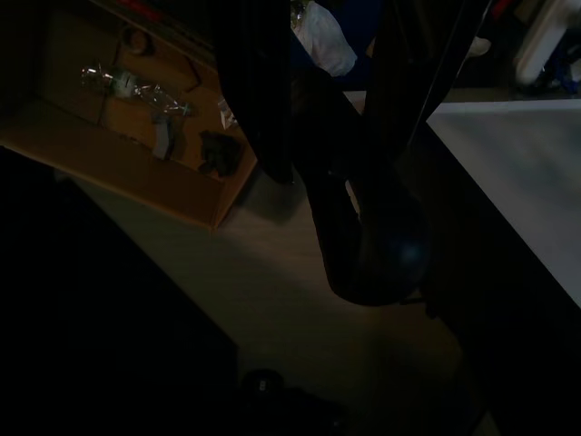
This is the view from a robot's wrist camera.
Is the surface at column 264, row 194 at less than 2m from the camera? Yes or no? yes
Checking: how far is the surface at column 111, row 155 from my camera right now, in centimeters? 67cm
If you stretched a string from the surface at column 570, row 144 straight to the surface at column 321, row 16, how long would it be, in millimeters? 435mm
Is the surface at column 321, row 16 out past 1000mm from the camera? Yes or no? no
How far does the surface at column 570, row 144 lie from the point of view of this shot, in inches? 22in
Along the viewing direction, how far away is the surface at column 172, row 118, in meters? 0.69m
